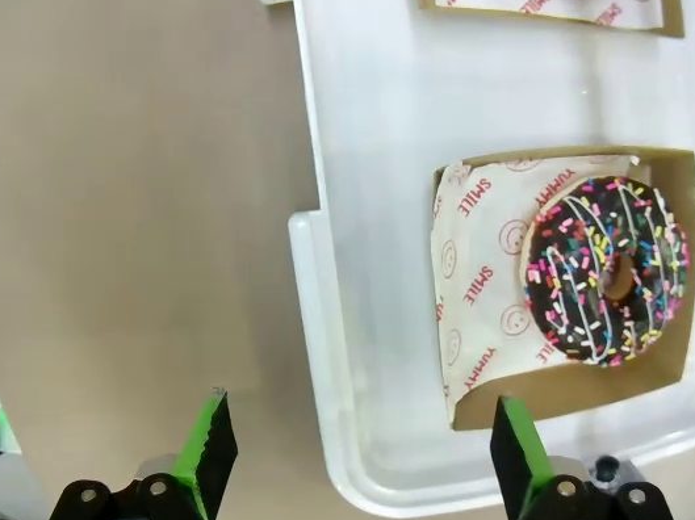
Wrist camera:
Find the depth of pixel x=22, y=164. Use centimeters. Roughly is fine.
approx. 23 centimeters

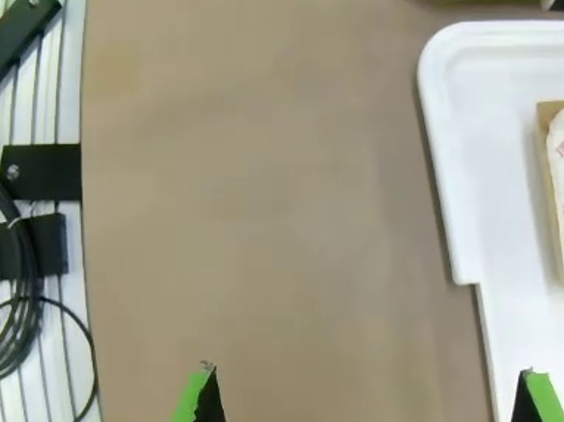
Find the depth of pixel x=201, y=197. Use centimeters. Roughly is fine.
approx. 36 centimeters

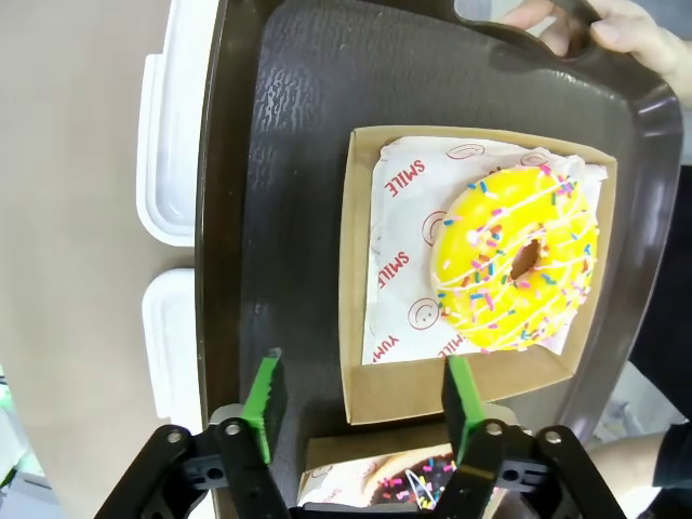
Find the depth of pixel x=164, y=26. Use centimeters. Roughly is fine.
approx. 30 centimeters

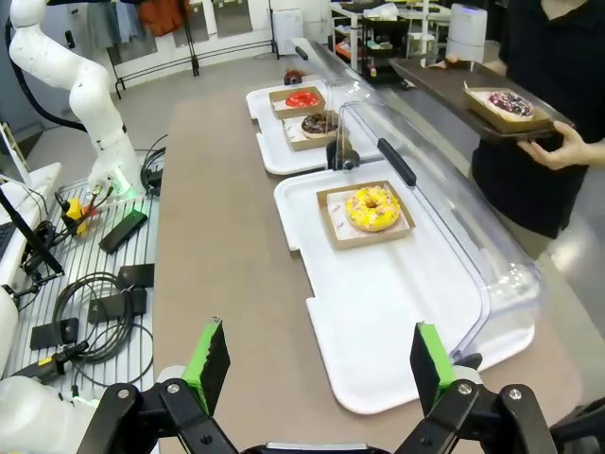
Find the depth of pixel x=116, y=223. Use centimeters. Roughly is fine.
approx. 88 centimeters

